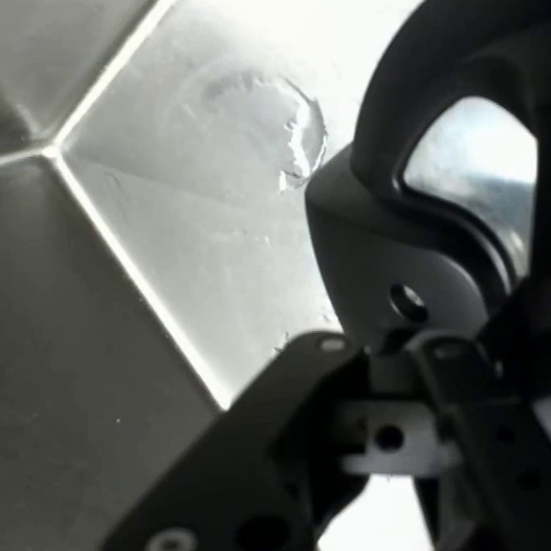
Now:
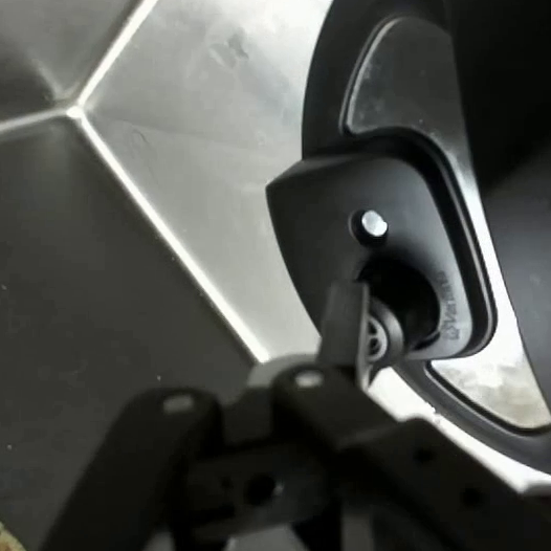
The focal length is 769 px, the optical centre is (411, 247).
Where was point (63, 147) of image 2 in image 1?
[37, 186]
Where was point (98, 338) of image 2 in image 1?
[61, 381]
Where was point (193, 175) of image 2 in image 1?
[164, 220]
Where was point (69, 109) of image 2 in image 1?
[45, 148]
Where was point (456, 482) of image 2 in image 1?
on the gripper
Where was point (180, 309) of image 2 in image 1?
[146, 351]
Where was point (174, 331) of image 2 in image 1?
[138, 373]
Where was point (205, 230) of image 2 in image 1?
[174, 274]
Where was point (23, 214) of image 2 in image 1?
out of view
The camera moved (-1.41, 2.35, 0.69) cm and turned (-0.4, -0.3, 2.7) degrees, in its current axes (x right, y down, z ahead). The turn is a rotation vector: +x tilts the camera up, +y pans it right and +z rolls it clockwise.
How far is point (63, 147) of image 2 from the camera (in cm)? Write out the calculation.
In image 1: (37, 186)
Lens distortion: small
Corrected for the turn = (37, 186) rotated by (0.4, 0.3, -2.7) degrees = (39, 198)
Shift in y = 198 - 147 = 51 px
Pixels from centre = 198 - 247 = -49 px
Depth = (focal length × move down - pixels from centre × move ahead) / shift = (769 × 2.35 - (-49) × 0.69) / 51 = (1807.15 - (-33.81)) / 51 = 1840.96 / 51 = 36.1 cm
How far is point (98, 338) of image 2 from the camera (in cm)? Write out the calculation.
In image 1: (61, 381)
Lens distortion: small
Corrected for the turn = (61, 381) rotated by (0.4, 0.3, -2.7) degrees = (73, 391)
Shift in y = 391 - 338 = 53 px
Pixels from centre = 391 - 247 = 144 px
Depth = (focal length × move down - pixels from centre × move ahead) / shift = (769 × 2.35 - 144 × 0.69) / 53 = (1807.15 - 99.36) / 53 = 1707.79 / 53 = 32.2 cm
